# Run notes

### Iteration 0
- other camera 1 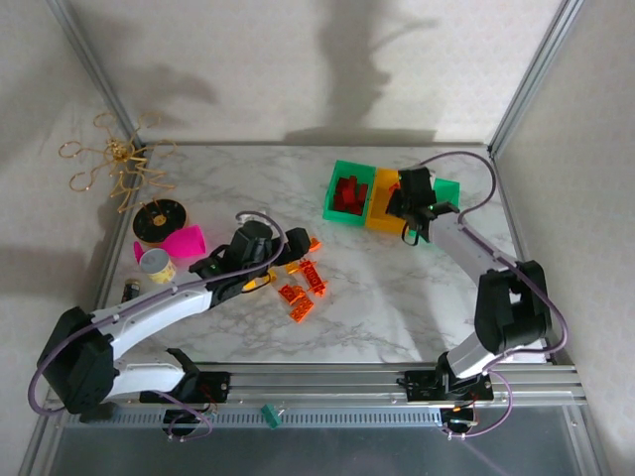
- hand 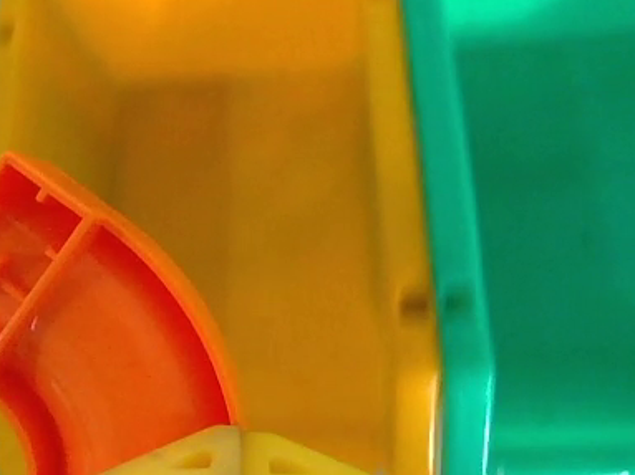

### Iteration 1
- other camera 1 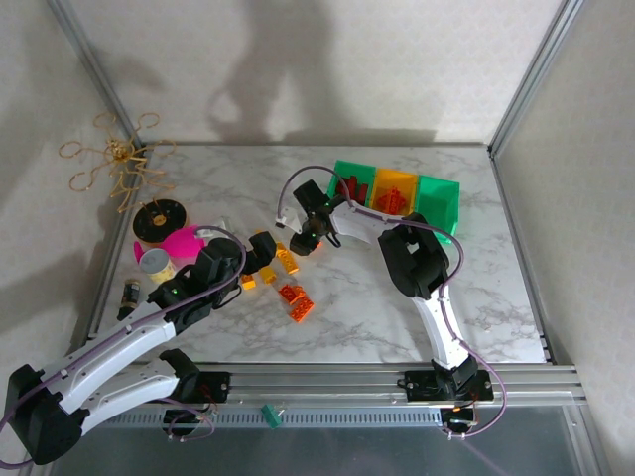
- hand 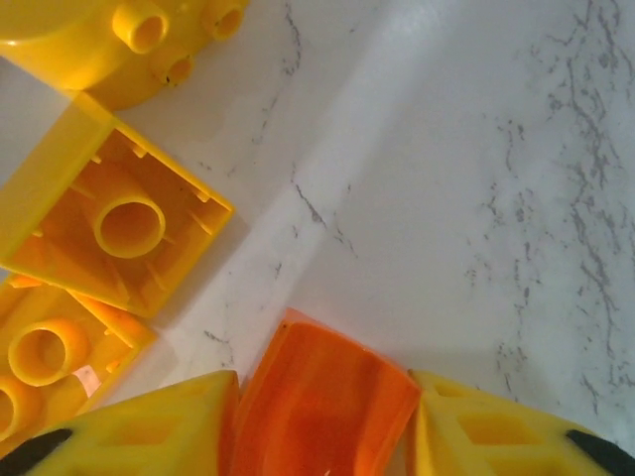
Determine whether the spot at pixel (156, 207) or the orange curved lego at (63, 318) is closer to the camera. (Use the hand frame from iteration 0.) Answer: orange curved lego at (63, 318)
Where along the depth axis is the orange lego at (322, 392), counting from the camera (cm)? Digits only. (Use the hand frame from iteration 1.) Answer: 8.3
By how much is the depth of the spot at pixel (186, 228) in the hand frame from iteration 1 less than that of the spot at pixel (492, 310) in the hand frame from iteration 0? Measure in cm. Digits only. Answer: 14.3
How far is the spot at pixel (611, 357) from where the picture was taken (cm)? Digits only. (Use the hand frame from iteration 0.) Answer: 22.1
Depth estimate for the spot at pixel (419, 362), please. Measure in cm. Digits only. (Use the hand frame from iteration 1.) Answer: 9.5
